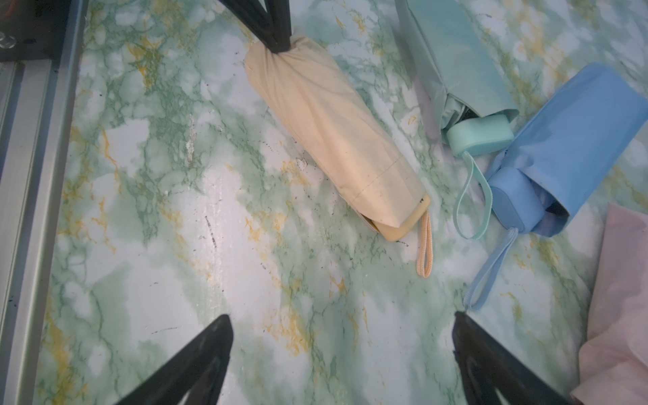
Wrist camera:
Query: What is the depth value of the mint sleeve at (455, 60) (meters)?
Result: 0.195 m
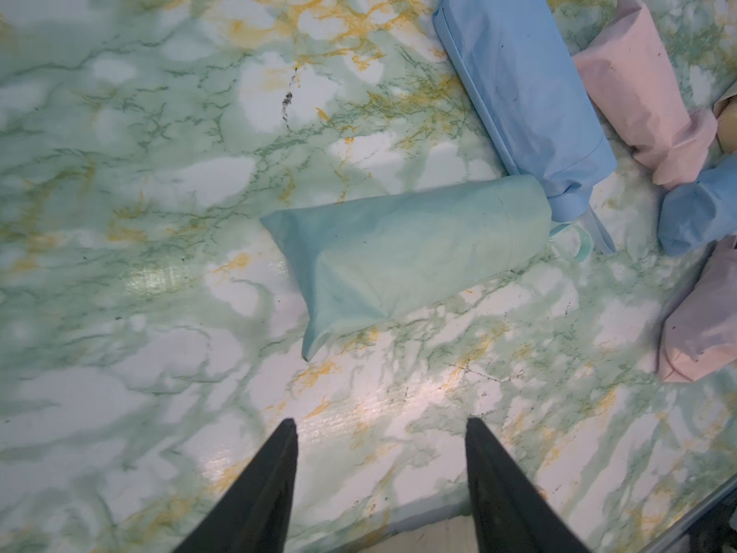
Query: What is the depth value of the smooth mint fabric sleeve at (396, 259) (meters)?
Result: 0.172 m
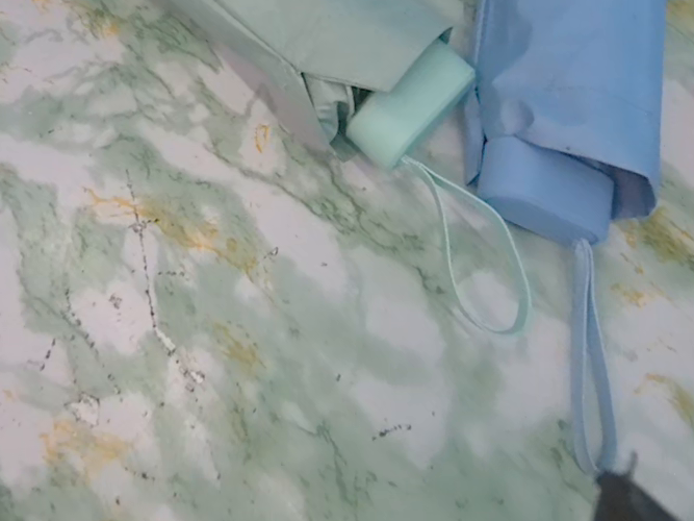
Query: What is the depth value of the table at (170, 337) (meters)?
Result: 0.268 m
